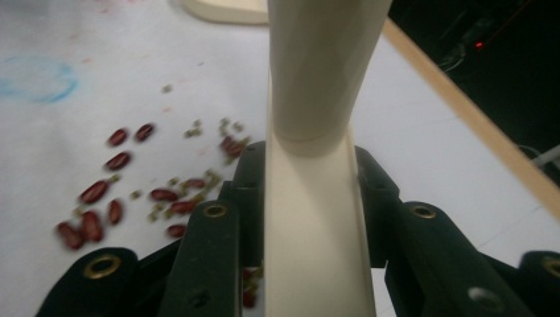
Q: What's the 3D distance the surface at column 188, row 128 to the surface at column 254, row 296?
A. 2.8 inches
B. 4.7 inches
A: B
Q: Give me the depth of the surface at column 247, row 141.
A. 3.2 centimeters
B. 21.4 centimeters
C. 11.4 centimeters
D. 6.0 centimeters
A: B
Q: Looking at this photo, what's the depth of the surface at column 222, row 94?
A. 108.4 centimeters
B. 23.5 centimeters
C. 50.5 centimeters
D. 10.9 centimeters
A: B
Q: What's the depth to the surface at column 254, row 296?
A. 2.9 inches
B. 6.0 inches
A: B
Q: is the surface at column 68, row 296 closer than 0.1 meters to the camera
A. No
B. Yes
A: B
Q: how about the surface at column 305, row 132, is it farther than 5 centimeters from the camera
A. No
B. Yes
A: B
